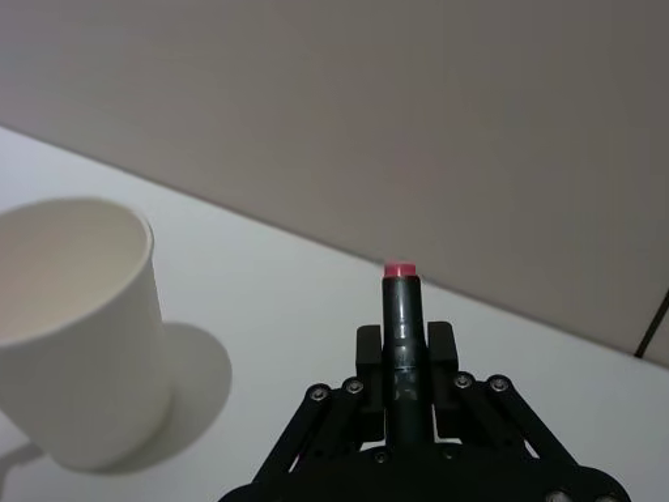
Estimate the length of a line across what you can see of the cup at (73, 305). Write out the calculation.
Physical span: about 13.4 cm
Endpoints: (73, 199), (73, 467)
Apparent span = 467 - 199 = 268 px
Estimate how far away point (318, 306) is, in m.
0.351
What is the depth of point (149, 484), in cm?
25.6
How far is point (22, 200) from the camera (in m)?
0.419
